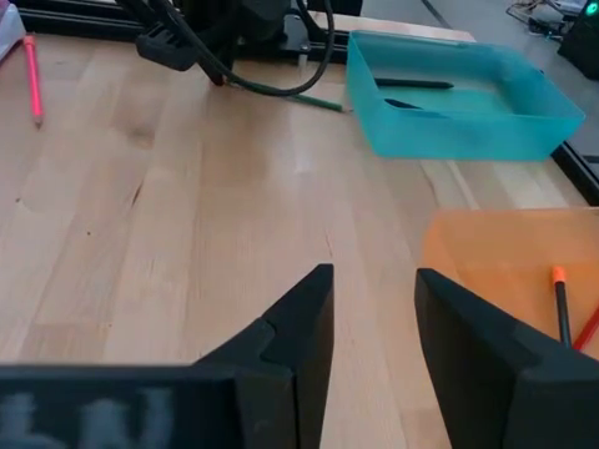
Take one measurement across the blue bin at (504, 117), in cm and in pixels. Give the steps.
Physical size ≈ 27.8 cm
Opposite edges: (349, 91), (583, 114)
Size in the image = √((583 - 349)² + (114 - 91)²) = 235 px
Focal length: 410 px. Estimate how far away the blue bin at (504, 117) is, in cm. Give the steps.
Depth = focal length · physical size / size in the image = 410 · 27.8 / 235 = 48.5 cm
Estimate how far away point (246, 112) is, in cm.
47.1
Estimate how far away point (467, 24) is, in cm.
360.3
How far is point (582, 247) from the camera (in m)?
0.381
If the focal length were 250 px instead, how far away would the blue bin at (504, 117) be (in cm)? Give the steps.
Depth = focal length · physical size / size in the image = 250 · 27.8 / 235 = 29.6 cm
